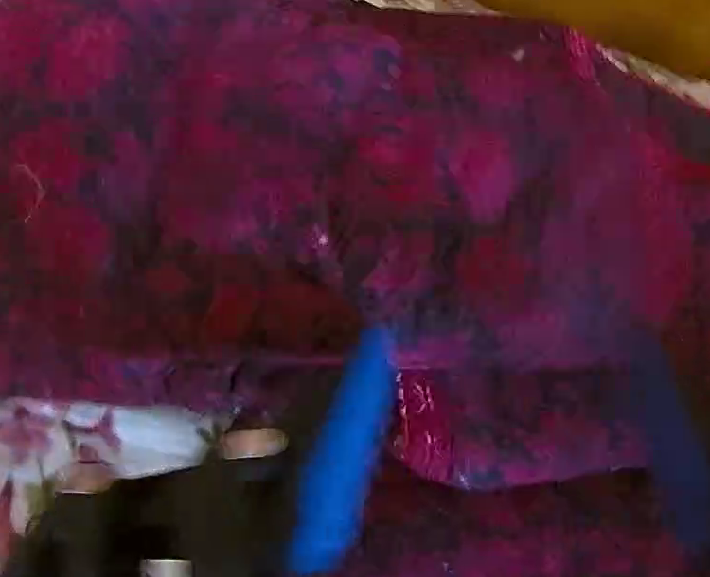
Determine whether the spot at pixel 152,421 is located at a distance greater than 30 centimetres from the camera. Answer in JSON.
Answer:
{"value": false}
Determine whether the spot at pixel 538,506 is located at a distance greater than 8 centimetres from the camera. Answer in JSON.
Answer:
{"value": true}
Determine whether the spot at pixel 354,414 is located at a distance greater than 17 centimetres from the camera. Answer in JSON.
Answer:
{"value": false}
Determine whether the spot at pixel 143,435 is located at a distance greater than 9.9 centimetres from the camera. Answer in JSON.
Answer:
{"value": true}
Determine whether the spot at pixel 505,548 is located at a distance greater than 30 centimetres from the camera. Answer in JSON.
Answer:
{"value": false}
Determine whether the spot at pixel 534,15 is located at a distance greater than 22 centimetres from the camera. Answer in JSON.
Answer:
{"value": true}
